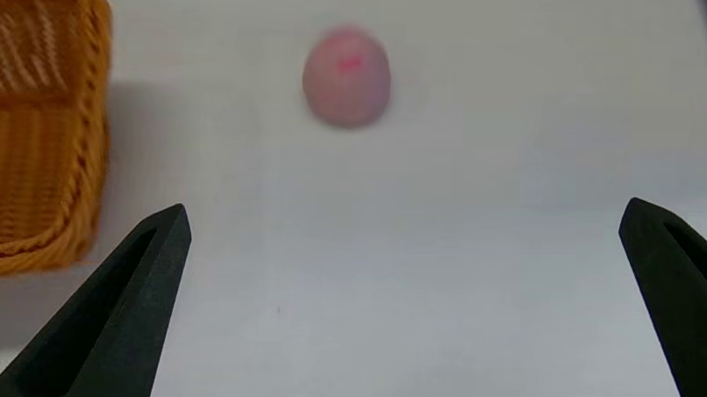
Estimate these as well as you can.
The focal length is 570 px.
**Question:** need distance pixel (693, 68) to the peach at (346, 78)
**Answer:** They're about 10.4 in apart.

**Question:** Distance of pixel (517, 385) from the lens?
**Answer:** I'd say 12.7 in.

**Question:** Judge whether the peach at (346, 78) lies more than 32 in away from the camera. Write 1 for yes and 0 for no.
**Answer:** 0

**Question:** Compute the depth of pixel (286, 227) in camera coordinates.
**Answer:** Roughly 14.4 in.

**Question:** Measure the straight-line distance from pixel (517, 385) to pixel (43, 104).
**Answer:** Close to 14.4 in.

